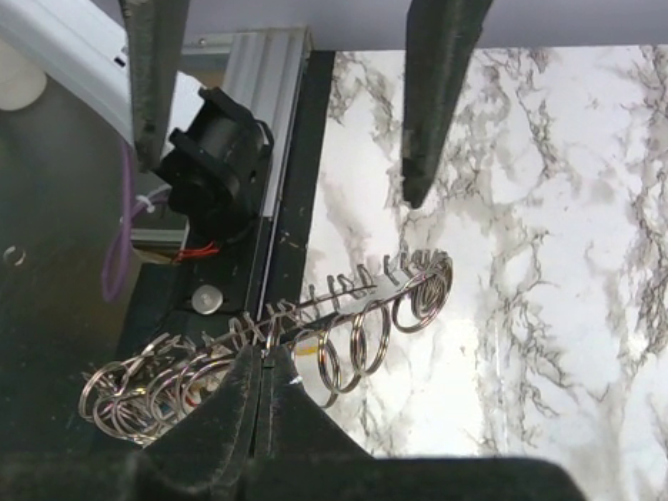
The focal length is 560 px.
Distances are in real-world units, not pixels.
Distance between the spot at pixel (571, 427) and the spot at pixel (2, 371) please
It comes to 19.8 inches.

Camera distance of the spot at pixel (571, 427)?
Maybe 17.3 inches.

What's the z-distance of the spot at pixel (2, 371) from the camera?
19.7 inches.

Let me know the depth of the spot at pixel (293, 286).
That's 20.8 inches.

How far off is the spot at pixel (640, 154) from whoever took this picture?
The camera is 22.4 inches from the spot at pixel (640, 154).

